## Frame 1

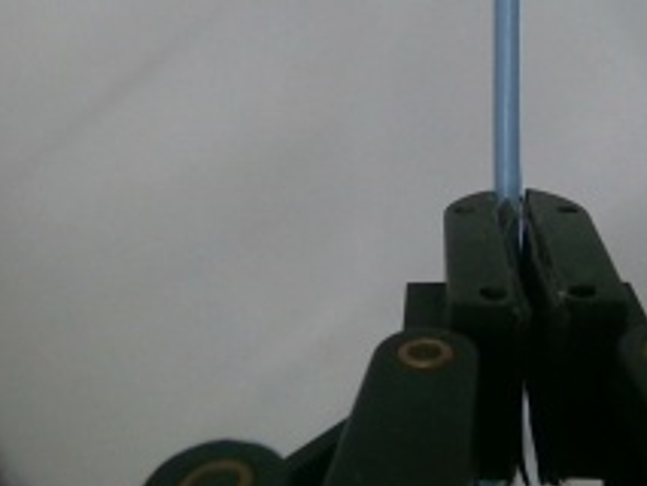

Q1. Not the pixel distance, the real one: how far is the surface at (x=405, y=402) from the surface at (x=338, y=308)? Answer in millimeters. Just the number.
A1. 110

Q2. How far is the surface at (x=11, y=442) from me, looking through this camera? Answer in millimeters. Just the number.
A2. 190

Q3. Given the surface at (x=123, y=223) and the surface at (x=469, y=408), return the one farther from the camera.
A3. surface at (x=123, y=223)

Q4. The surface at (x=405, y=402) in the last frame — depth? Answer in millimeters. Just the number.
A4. 62

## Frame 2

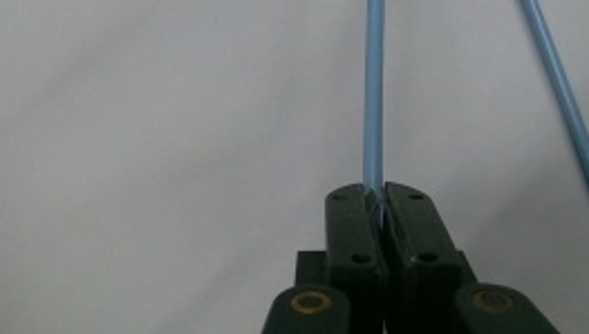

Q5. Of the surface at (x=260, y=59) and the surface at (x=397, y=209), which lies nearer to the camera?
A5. surface at (x=397, y=209)

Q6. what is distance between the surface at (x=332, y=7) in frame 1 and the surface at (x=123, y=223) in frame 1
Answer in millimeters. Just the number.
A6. 80

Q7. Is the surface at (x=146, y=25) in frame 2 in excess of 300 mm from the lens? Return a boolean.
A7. false

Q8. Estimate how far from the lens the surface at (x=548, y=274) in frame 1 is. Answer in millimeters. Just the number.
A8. 76

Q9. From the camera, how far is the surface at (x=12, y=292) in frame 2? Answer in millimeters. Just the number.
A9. 170

